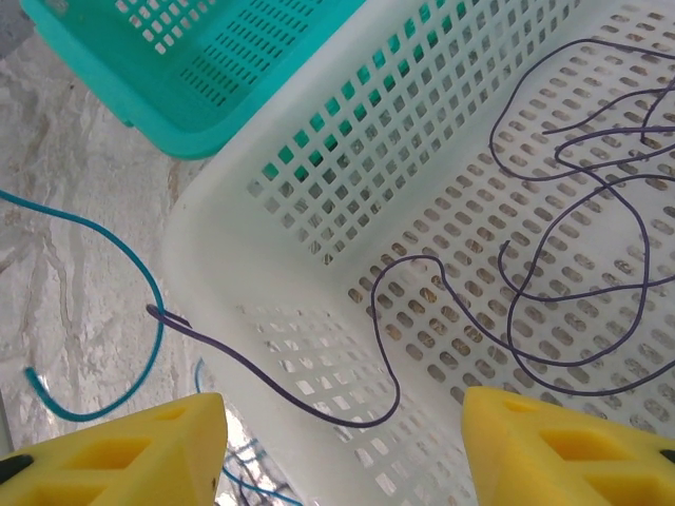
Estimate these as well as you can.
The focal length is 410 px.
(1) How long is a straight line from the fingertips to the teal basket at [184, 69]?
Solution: Approx. 37.1 cm.
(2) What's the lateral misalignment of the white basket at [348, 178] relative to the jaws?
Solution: Right: 0.5 cm.
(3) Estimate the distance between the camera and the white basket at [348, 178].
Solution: Approx. 22.1 cm.
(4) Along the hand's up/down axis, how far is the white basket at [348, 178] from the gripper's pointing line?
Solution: Up: 1.4 cm.
